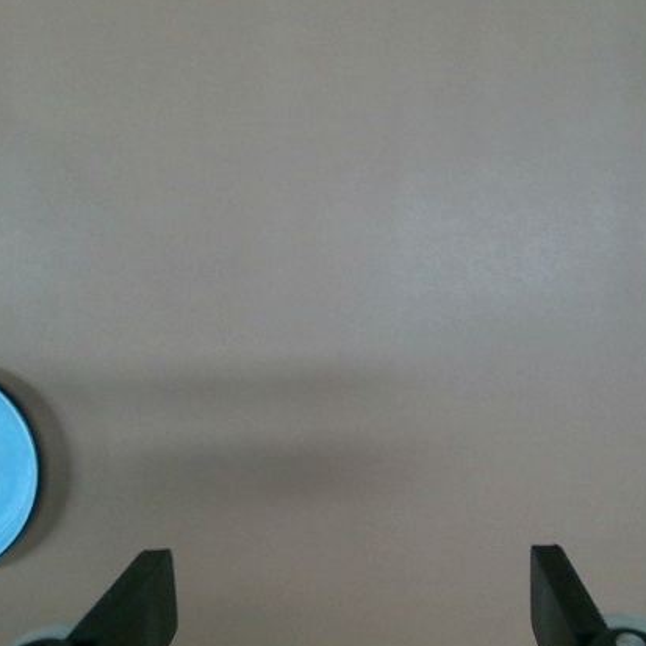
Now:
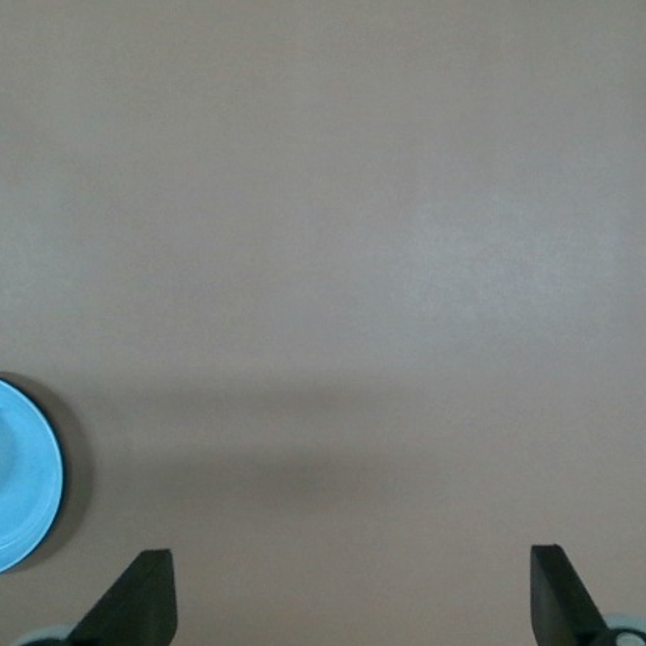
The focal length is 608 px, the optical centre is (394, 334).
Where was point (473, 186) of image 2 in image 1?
[460, 157]
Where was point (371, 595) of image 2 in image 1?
[362, 586]
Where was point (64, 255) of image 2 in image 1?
[33, 239]
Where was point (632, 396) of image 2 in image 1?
[631, 375]
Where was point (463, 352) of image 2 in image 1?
[453, 332]
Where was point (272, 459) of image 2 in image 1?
[256, 447]
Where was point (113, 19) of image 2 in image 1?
out of view
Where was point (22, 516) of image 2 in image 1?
out of view
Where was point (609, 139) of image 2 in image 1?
[603, 105]
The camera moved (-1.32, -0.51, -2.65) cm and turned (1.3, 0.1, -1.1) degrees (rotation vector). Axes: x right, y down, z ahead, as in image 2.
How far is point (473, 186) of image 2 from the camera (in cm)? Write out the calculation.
In image 1: (460, 157)
Lens distortion: small
Corrected for the turn = (460, 157) rotated by (-1.3, -0.1, 1.1) degrees = (462, 173)
Shift in y = 173 - 186 = -13 px
Pixels from centre = 173 - 334 = -161 px
Depth = (focal length × move down - pixels from centre × move ahead) / shift = (608 × (-0.51) - (-161) × (-2.65)) / (-13) = (-310.08 - 426.65) / (-13) = -736.73 / (-13) = 56.7 cm
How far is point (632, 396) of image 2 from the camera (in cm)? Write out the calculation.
In image 1: (631, 375)
Lens distortion: small
Corrected for the turn = (631, 375) rotated by (-1.3, -0.1, 1.1) degrees = (629, 393)
Shift in x = 629 - 632 = -3 px, too small to triangulate
Depth by eye ≈ 57.7 cm
